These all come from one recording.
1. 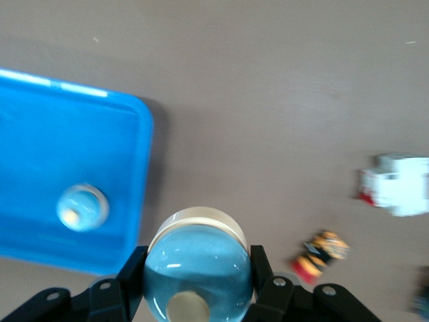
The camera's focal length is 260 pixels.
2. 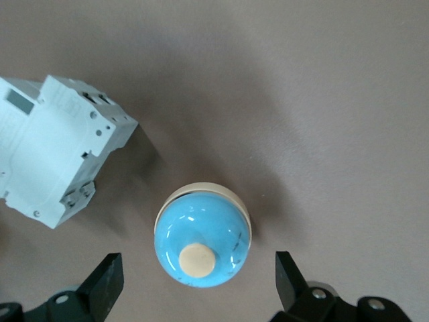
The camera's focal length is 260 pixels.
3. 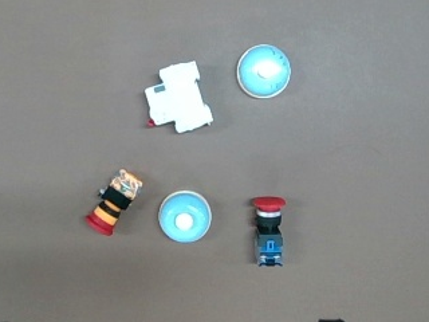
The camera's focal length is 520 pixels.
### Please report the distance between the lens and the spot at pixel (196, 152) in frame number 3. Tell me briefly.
I'd estimate 64.0 centimetres.

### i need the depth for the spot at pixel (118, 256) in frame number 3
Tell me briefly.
Maybe 64.8 centimetres.

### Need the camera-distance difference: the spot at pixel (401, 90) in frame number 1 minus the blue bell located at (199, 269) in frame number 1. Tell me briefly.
21.8 centimetres.

